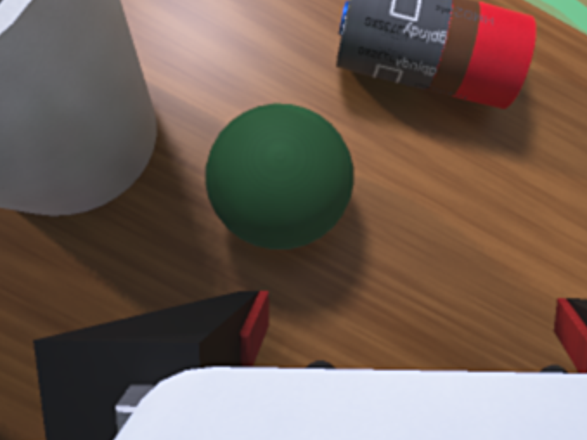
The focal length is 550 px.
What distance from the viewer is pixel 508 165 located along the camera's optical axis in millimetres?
188

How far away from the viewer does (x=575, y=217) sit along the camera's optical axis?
0.184 meters

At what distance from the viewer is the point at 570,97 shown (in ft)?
0.631

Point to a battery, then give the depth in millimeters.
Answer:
(435, 40), 163 millimeters

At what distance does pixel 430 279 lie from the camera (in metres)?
0.180

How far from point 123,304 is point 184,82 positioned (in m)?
0.074

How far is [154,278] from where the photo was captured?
0.181 metres

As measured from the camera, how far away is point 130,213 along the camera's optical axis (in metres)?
0.185

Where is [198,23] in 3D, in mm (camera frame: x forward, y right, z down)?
(197, -33, -69)

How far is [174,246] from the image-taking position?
0.183 m

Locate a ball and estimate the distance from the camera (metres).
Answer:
[279, 175], 0.143 metres

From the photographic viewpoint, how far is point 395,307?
0.587 feet

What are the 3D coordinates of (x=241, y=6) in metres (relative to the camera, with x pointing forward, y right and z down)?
(0.198, -0.018, -0.077)
